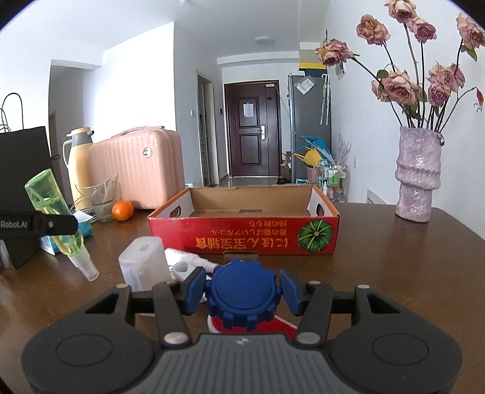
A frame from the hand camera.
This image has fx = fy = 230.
Question: Looking at the picture, is the frosted plastic container seen at 144,265 down or up from the purple vase? Just say which. Return JSON.
Answer: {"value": "down"}

Question: Toward the red cardboard box seen at 285,219, does the round blue ridged cap seen at 243,293 need to move up or down in the image? Return JSON.
Answer: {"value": "up"}

Question: Tell me whether the round blue ridged cap seen at 243,293 has to head closer to the camera or farther from the camera to reach the purple vase. Return JSON.
Answer: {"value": "farther"}

Question: Is the round blue ridged cap seen at 243,293 less than 8.7 cm wide? Return JSON.
Answer: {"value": true}

